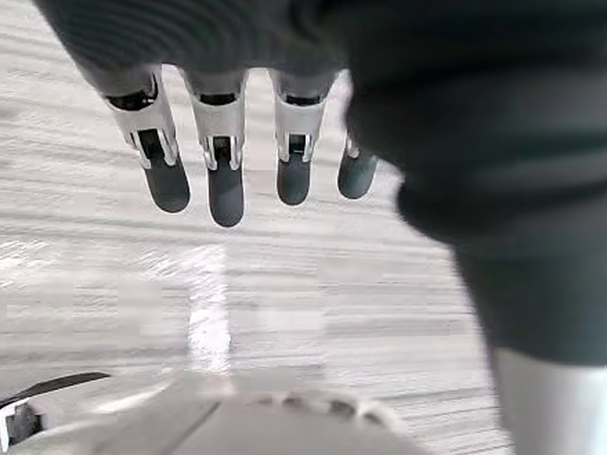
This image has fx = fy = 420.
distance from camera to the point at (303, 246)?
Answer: about 64.8 centimeters
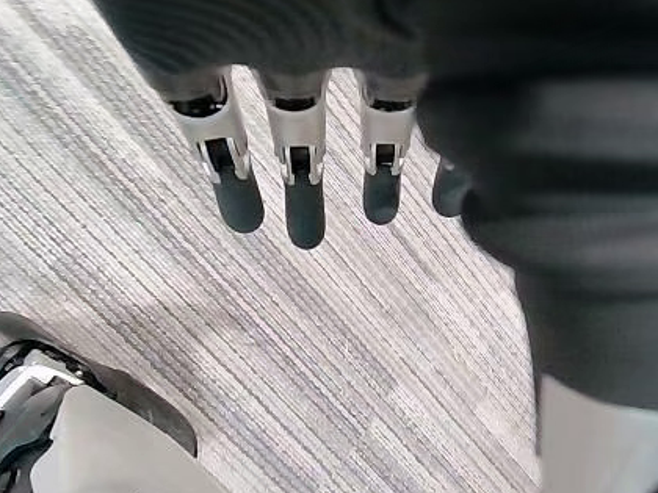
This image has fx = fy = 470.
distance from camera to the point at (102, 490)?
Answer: about 10.1 centimeters
